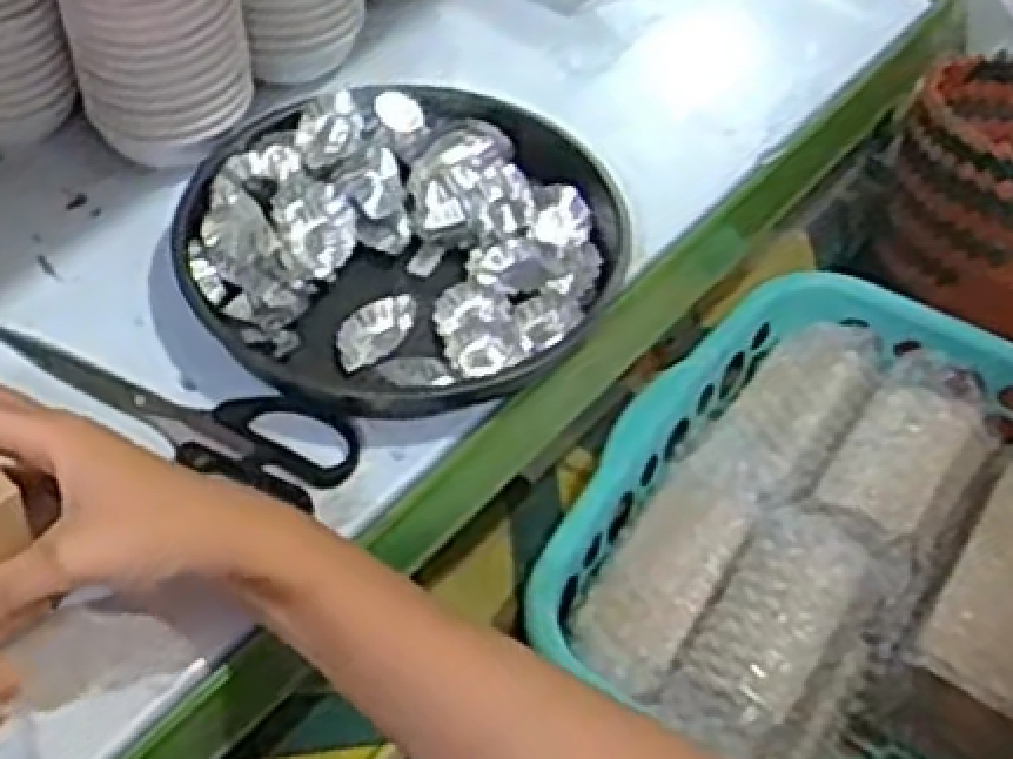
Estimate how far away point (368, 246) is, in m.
0.685
